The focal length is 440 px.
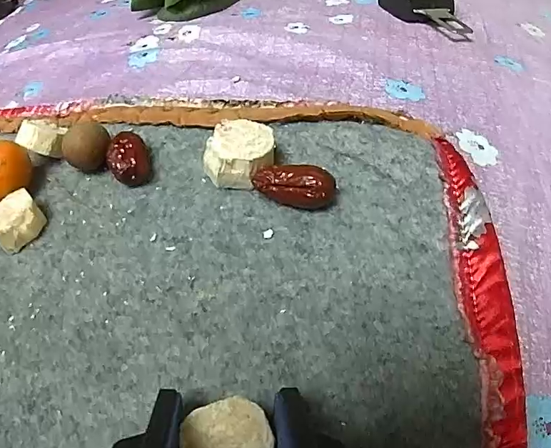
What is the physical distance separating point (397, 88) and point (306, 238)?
0.412 feet

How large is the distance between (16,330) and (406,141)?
0.573ft

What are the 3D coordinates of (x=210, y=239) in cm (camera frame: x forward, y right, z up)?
(16.6, -2.5, -0.6)

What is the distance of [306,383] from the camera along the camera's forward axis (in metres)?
0.13

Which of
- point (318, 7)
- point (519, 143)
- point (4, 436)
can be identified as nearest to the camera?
point (4, 436)

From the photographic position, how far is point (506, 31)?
0.962 feet

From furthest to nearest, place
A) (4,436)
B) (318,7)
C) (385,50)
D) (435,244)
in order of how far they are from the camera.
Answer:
(318,7) → (385,50) → (435,244) → (4,436)

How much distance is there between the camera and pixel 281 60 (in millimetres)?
262

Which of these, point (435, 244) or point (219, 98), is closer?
point (435, 244)

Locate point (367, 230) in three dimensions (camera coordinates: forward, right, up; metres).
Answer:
(0.163, 0.034, -0.002)

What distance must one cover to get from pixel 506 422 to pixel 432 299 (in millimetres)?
48

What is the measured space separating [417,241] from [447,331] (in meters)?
0.04

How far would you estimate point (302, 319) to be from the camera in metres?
0.14

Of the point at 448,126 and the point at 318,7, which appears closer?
the point at 448,126

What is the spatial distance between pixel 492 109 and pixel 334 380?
0.601 ft

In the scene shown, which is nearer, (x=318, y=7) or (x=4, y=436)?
(x=4, y=436)

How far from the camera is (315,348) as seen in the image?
0.13 meters

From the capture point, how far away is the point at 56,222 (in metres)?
0.18

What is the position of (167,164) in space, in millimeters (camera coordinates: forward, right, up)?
(196, -49, 28)

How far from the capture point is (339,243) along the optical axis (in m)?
0.16

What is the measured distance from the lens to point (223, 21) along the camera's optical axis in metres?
0.32

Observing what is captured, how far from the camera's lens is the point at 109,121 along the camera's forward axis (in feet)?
0.71

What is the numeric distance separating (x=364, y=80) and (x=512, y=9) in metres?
0.22
